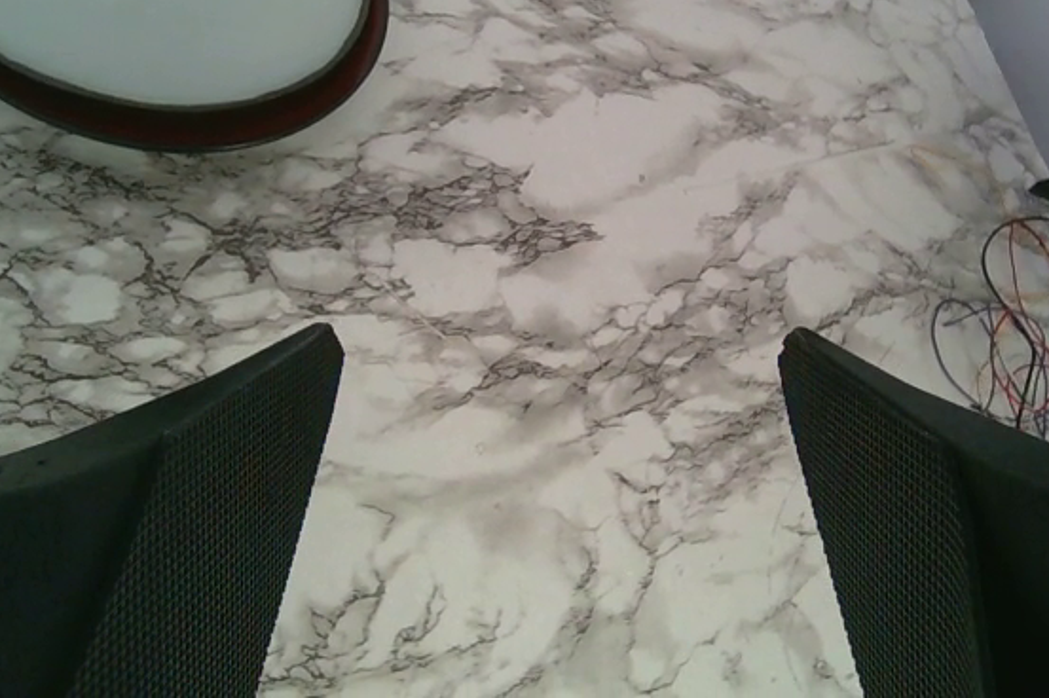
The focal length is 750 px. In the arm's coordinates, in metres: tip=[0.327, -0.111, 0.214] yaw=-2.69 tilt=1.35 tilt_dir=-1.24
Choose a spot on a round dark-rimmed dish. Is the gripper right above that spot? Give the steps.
Round dark-rimmed dish: pixel (133, 124)
Spot straight below the gripper: (317, 472)
Offset right in the image ≈ -0.099 m
Offset up in the image ≈ 0.129 m
Image right, in the arm's axes = (cos(yaw), sin(yaw)) = (cos(-2.69), sin(-2.69)) = (-0.900, -0.436)
Image up, in the arm's axes = (-sin(yaw), cos(yaw)) = (0.436, -0.900)
Move = offset right × image right + offset up × image up = -0.099 × (-0.900, -0.436) + 0.129 × (0.436, -0.900) = (0.145, -0.073) m
New position = tip + move = (0.327, -0.111) + (0.145, -0.073) = (0.472, -0.184) m
Length of the move = √(0.145² + (-0.073)²) = 0.162 m
Lined up (within 0.02 m)? 0.162 ≥ 0.02, so no
